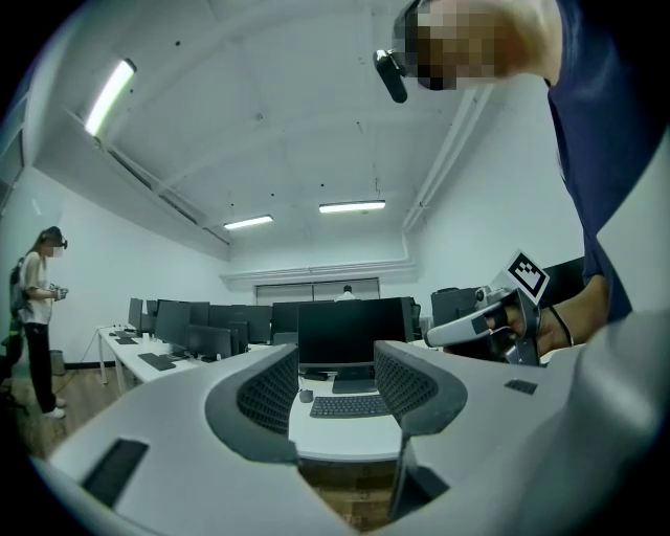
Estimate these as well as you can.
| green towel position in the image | Not in view. |
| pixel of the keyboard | [350, 404] |
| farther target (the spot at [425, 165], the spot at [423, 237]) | The spot at [423, 237]. |
